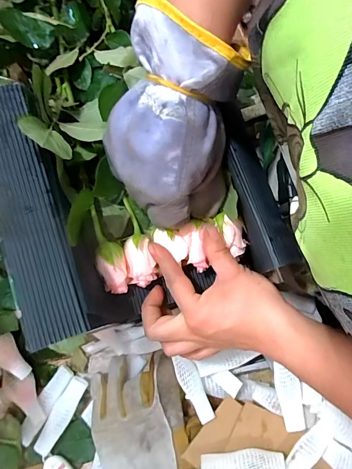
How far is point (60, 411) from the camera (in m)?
0.403
